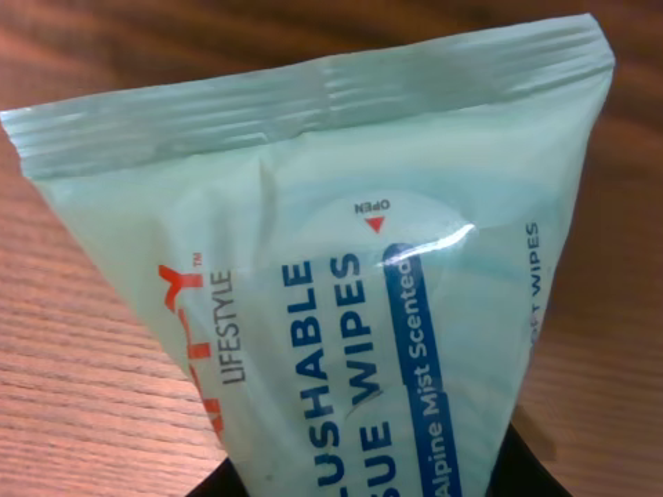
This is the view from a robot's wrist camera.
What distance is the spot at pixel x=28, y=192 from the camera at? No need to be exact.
around 10 cm
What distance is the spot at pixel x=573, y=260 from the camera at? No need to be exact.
around 11 cm
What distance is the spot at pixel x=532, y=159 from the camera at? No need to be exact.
around 7 cm
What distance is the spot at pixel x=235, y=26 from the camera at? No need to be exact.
around 9 cm
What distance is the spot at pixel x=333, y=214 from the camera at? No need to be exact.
around 7 cm
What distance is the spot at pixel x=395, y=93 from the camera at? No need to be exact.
around 8 cm
